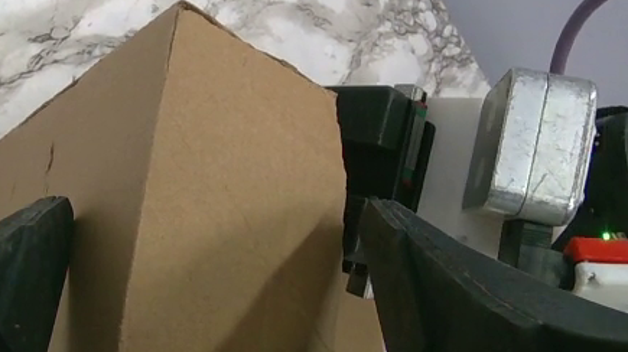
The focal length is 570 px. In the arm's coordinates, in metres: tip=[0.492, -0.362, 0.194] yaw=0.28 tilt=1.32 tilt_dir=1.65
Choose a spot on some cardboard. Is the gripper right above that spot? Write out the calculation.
Cardboard: at (191, 149)
Going straight down, the gripper lands at: (217, 212)
Offset right in the image ≈ -0.018 m
Offset up in the image ≈ 0.008 m
Image right, in the arm's axes = (cos(yaw), sin(yaw)) = (cos(0.28), sin(0.28)) = (0.961, 0.276)
Image up, in the arm's axes = (-sin(yaw), cos(yaw)) = (-0.276, 0.961)
Move = offset right * image right + offset up * image up = -0.018 * (0.961, 0.276) + 0.008 * (-0.276, 0.961) = (-0.020, 0.003) m
Target = tip + move = (0.492, -0.362) + (-0.020, 0.003) = (0.472, -0.359) m
Length of the move = sqrt((-0.020)^2 + 0.003^2) = 0.02022 m
Lined up (within 0.02 m)? 0.02022 >= 0.02, so no
